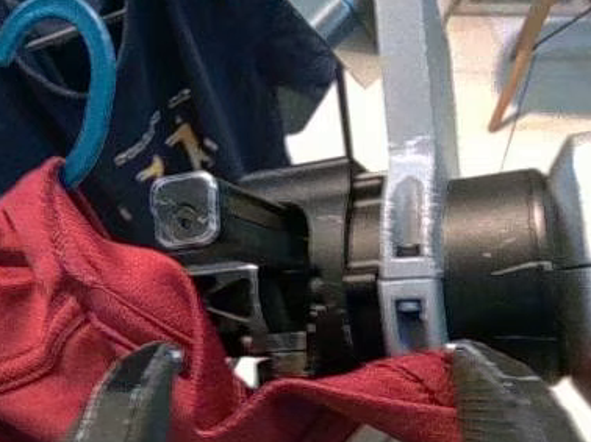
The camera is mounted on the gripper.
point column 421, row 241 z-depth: 0.13 m
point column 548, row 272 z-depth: 0.13 m
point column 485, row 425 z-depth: 0.09 m
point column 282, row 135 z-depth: 0.73 m
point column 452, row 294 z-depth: 0.13 m
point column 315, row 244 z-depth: 0.14 m
